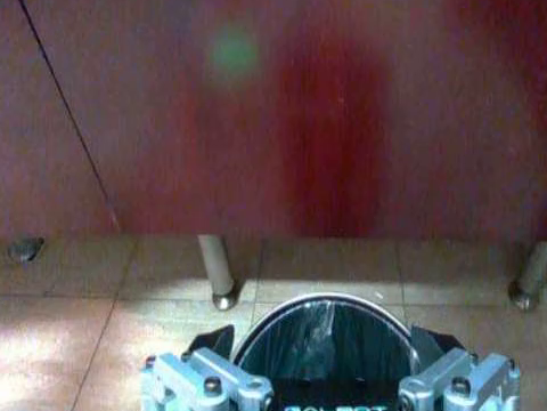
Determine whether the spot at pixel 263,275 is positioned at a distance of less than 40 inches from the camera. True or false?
True.
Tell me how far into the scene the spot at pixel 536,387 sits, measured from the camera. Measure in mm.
564
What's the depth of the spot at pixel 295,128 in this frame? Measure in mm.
468
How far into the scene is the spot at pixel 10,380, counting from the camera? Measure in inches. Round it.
26
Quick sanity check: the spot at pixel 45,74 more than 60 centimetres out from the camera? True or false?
False.
